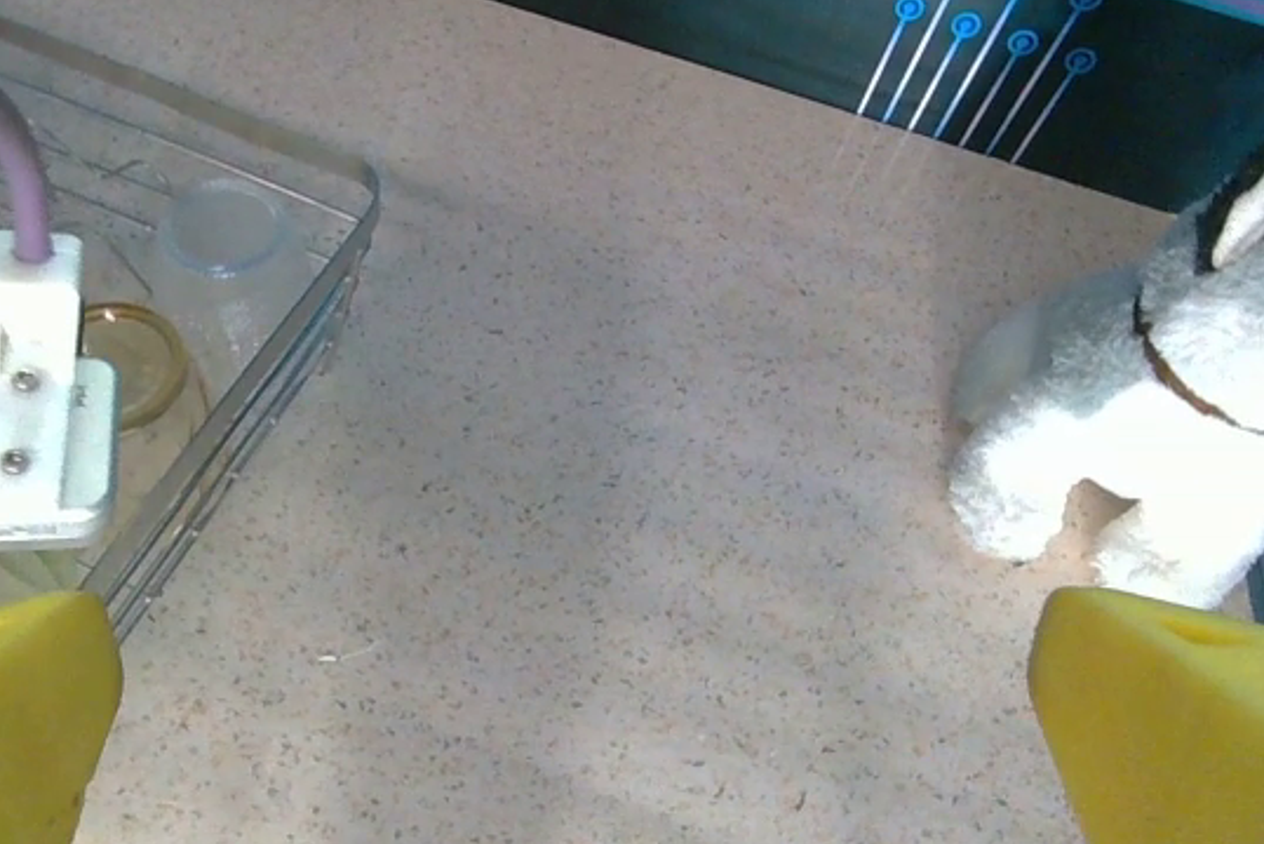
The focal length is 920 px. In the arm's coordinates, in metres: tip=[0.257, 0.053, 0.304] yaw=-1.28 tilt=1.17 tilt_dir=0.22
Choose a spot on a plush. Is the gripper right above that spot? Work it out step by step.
Plush: pixel (1152, 382)
Spot straight below the gripper: below the picture
Error right in the picture ~ 0.269 m
Error up in the picture ~ 0.180 m
Picture right, in the arm's axes = (cos(yaw), sin(yaw)) = (cos(-1.28), sin(-1.28)) = (0.287, -0.958)
Picture up, in the arm's axes = (-sin(yaw), cos(yaw)) = (0.958, 0.287)
Move = error right * picture right + error up * picture up = 0.269 * (0.287, -0.958) + 0.180 * (0.958, 0.287) = (0.250, -0.206) m
Target = tip + move = (0.257, 0.053) + (0.250, -0.206) = (0.507, -0.153) m
Distance to move = sqrt(0.250**2 + (-0.206)**2) = 0.324 m
Lined up (within 0.02 m)? 0.324 >= 0.02, so no
